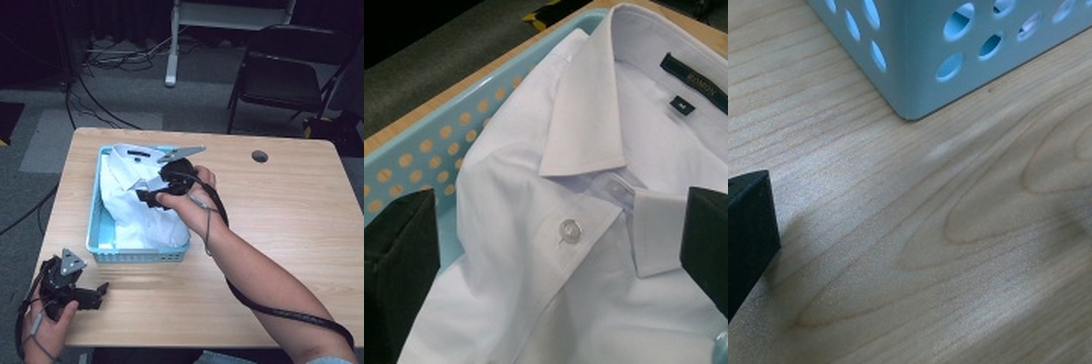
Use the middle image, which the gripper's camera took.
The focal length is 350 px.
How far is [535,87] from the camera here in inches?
9.26

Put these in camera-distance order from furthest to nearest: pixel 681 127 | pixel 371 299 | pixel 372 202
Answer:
pixel 681 127 > pixel 372 202 > pixel 371 299

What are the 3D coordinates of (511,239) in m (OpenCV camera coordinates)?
(-0.019, 0.032, 0.194)

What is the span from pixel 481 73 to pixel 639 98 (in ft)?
0.60

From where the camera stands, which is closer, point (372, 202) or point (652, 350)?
point (652, 350)

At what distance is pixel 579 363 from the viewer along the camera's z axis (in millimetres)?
151

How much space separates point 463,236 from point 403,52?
1.46m

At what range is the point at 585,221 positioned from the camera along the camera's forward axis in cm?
17.2

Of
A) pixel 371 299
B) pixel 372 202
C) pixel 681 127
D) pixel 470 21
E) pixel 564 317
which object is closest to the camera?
pixel 371 299

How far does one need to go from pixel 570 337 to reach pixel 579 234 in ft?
0.14

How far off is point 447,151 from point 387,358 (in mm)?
175

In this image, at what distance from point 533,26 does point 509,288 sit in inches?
58.05

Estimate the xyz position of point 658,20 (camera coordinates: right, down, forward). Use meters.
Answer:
(0.069, -0.100, 0.222)

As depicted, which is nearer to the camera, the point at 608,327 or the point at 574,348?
the point at 574,348

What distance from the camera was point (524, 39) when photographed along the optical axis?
1.46 m

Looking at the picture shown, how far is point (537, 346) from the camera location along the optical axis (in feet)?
0.45

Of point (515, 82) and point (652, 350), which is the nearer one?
point (652, 350)

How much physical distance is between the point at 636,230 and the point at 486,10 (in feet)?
5.37

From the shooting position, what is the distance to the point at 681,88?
0.23m

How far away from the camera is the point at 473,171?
0.21 metres

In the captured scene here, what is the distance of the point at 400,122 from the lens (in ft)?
1.06

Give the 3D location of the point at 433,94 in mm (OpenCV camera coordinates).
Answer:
(-425, -326, 1306)

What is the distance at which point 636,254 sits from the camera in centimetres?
19.3
